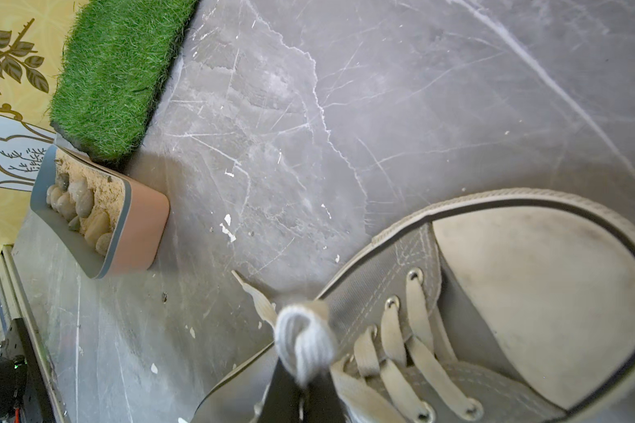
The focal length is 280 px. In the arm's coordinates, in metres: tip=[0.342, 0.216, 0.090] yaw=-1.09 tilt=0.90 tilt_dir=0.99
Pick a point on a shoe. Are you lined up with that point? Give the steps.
Shoe: pixel (532, 280)
Where the gripper would land, going straight down: (353, 323)
Error right in the picture ≈ 0.072 m
Error up in the picture ≈ 0.021 m
Picture right, in the arm's axes = (cos(yaw), sin(yaw)) = (cos(-1.09), sin(-1.09)) = (0.462, -0.887)
Picture up, in the arm's axes = (-sin(yaw), cos(yaw)) = (0.887, 0.462)
Move = error right × picture right + error up × picture up = 0.072 × (0.462, -0.887) + 0.021 × (0.887, 0.462) = (0.052, -0.054) m
Goal = tip + move = (0.342, 0.216) + (0.052, -0.054) = (0.394, 0.162) m
Distance to move = √(0.052² + (-0.054)²) = 0.075 m
Lined up (within 0.02 m)? 0.075 ≥ 0.02, so no
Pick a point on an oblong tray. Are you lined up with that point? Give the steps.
Oblong tray: pixel (147, 234)
Where the gripper would land, going straight down: (353, 323)
Error right in the picture ≈ -0.216 m
Error up in the picture ≈ 0.056 m
Picture right, in the arm's axes = (cos(yaw), sin(yaw)) = (cos(-1.09), sin(-1.09)) = (0.462, -0.887)
Picture up, in the arm's axes = (-sin(yaw), cos(yaw)) = (0.887, 0.462)
Move = error right × picture right + error up × picture up = -0.216 × (0.462, -0.887) + 0.056 × (0.887, 0.462) = (-0.050, 0.217) m
Goal = tip + move = (0.342, 0.216) + (-0.050, 0.217) = (0.292, 0.433) m
Distance to move = √((-0.050)² + 0.217²) = 0.223 m
Lined up (within 0.02 m)? 0.223 ≥ 0.02, so no
